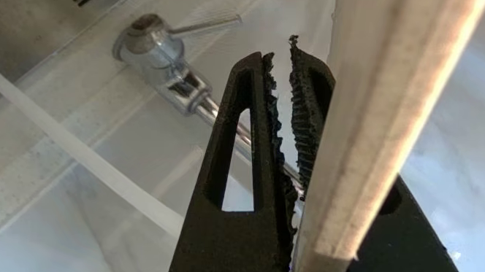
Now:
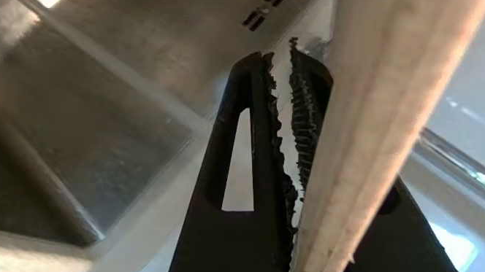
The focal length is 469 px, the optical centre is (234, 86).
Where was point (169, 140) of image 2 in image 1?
out of view
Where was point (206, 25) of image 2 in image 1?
out of view
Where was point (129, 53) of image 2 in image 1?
out of view
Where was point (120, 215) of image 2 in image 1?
out of view
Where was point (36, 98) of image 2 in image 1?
out of view
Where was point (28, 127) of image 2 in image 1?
out of view
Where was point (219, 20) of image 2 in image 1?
out of view
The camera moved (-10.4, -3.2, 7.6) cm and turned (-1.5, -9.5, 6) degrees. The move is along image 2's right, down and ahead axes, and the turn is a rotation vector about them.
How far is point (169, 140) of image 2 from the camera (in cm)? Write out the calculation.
In image 1: out of view, so can't triangulate
Estimated depth ≈ 40.9 cm
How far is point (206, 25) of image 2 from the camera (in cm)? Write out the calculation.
In image 1: out of view, so can't triangulate
Estimated depth ≈ 44.8 cm
